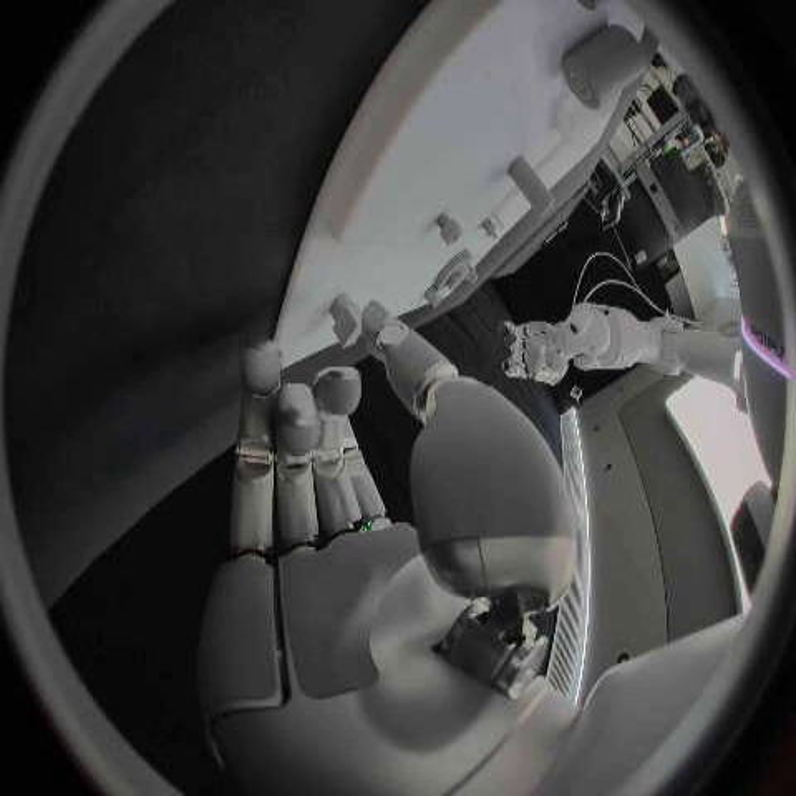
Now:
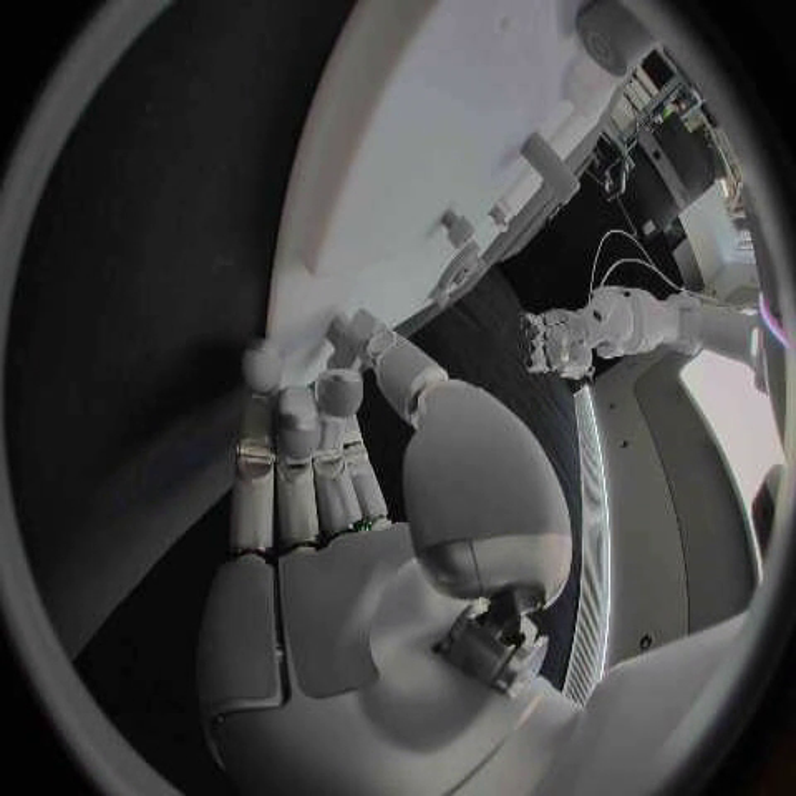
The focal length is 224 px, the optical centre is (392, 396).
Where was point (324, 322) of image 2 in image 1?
[330, 296]
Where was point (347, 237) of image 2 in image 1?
[366, 218]
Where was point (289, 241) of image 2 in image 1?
[321, 214]
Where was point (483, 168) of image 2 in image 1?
[474, 181]
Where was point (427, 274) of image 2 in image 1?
[422, 272]
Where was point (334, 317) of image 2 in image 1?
[339, 293]
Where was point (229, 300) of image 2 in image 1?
[267, 252]
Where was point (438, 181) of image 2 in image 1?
[436, 187]
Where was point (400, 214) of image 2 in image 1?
[405, 209]
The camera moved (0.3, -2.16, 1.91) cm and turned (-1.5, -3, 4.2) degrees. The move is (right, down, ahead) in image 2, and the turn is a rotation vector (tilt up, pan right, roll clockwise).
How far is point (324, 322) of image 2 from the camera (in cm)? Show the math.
Match in image 1: (330, 296)
Lens distortion: too large to triangulate
Depth by eye: about 11.9 cm
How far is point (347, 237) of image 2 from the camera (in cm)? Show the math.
Match in image 1: (366, 218)
Lens distortion: too large to triangulate
Depth by eye: about 6.1 cm
